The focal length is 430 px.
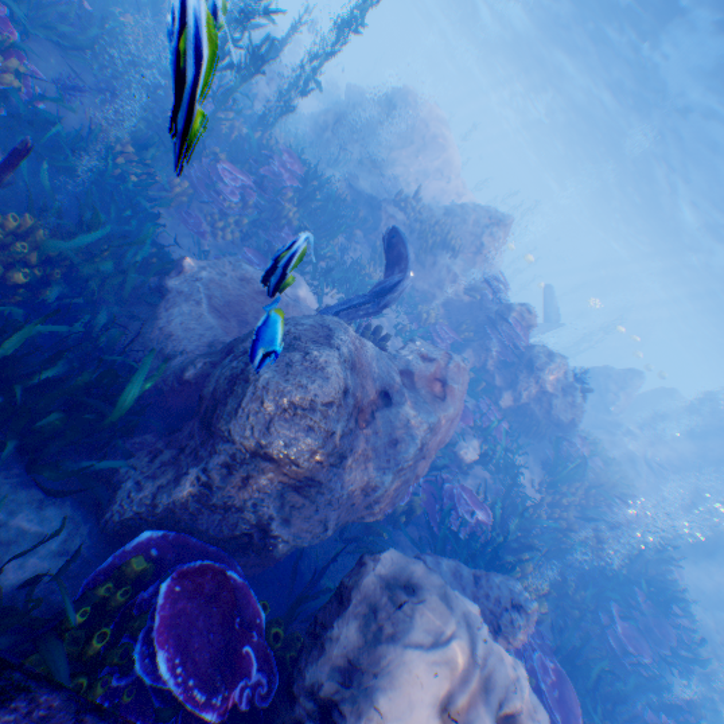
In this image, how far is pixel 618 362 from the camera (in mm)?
54727

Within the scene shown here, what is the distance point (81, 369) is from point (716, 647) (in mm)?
20373

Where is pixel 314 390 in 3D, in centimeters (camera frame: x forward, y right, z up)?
(468, -52, -30)

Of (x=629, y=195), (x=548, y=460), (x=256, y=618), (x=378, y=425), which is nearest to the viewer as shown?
(x=256, y=618)

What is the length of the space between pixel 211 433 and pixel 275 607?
221 centimetres

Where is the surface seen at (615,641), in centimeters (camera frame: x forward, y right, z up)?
(986, 553, -607)

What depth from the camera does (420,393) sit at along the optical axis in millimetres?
7112

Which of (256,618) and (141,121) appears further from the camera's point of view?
(141,121)

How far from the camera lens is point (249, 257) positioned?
31.9 ft

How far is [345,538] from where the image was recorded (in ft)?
22.4

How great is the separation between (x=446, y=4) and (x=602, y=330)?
106 feet

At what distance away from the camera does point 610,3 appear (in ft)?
55.4

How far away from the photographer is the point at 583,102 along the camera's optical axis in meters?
26.8

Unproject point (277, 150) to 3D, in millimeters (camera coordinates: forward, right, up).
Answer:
(12119, -2447, 6155)

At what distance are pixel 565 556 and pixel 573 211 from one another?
5694cm

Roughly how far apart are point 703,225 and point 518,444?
22.4m

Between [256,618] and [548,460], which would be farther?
[548,460]

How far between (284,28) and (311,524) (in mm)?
52552

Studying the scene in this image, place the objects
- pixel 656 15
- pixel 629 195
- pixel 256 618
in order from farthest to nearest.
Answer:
pixel 629 195
pixel 656 15
pixel 256 618

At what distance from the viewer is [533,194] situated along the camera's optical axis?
78.9m

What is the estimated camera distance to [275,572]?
5.41m

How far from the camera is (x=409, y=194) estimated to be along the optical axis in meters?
21.0

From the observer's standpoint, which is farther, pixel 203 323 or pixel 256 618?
pixel 203 323
